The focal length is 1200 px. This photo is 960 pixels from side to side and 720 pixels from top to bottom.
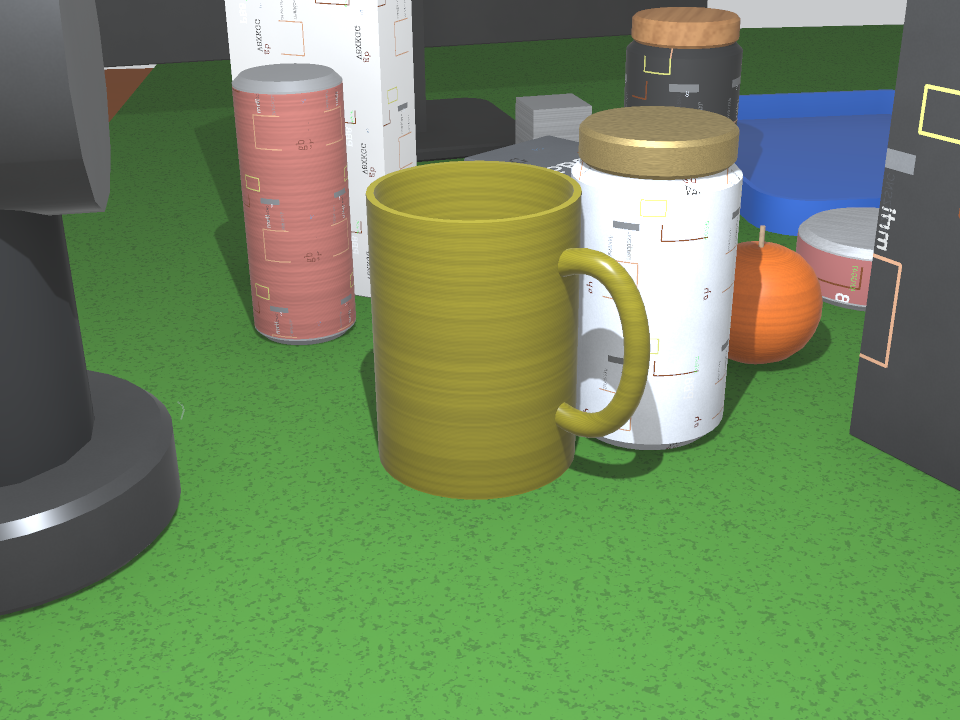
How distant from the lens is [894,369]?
19.34 inches

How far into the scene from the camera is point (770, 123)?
3.354 feet

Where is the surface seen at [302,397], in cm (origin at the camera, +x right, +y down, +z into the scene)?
(-8.3, 1.7, 56.0)

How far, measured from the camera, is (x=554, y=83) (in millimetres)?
1194

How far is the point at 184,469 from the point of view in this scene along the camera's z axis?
0.500 metres

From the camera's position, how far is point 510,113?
107.9 cm

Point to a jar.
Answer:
(673, 256)

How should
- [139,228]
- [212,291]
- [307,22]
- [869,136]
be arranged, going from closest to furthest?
[307,22]
[212,291]
[139,228]
[869,136]

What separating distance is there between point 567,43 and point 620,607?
3.564 ft

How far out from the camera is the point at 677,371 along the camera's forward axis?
0.490 m

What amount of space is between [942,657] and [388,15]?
0.405 meters

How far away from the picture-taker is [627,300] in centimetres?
43.9

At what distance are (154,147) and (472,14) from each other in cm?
28.1

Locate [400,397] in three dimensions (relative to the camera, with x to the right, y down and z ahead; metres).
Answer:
(-0.031, 0.015, 0.470)

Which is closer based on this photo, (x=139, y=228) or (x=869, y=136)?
(x=139, y=228)

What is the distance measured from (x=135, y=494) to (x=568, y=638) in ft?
0.531

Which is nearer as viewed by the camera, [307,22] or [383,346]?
[383,346]

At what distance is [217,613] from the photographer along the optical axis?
0.410 m
